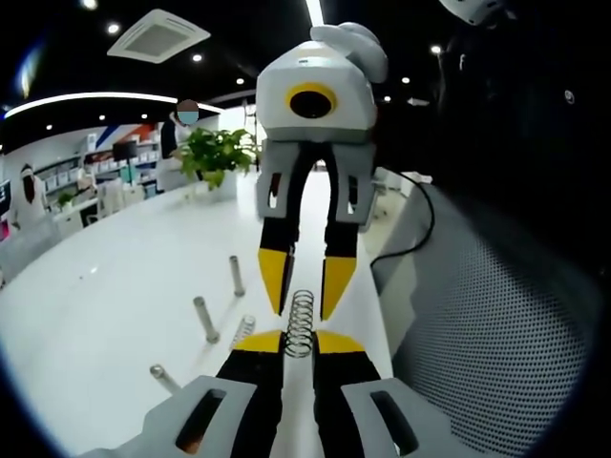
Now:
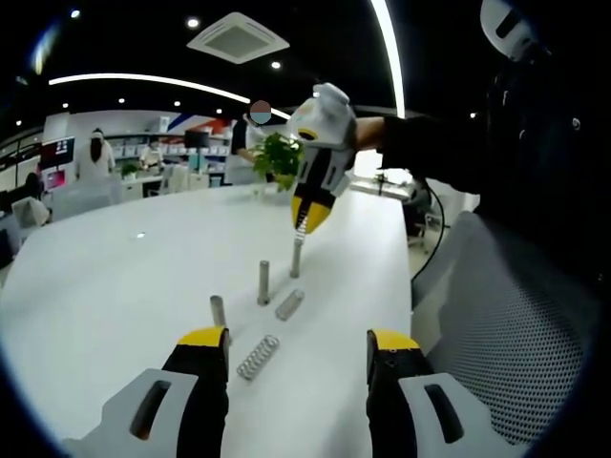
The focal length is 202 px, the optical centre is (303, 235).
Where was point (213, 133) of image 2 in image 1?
[140, 140]
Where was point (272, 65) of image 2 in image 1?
[193, 58]
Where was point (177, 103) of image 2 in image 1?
[102, 117]
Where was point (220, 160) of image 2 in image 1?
[151, 167]
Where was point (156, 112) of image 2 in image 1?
[83, 130]
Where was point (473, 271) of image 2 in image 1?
[443, 250]
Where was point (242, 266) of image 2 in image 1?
[182, 294]
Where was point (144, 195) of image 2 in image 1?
[84, 223]
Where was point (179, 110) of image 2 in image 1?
[106, 123]
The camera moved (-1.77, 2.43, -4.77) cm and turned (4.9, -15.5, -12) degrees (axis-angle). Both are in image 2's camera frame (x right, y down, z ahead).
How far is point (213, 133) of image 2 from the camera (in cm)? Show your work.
Match in image 1: (140, 140)
Lens distortion: too large to triangulate
Depth by eye ~ 414.4 cm
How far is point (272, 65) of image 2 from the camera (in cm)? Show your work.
Match in image 1: (193, 58)
Lens distortion: too large to triangulate
Depth by eye ~ 258.2 cm
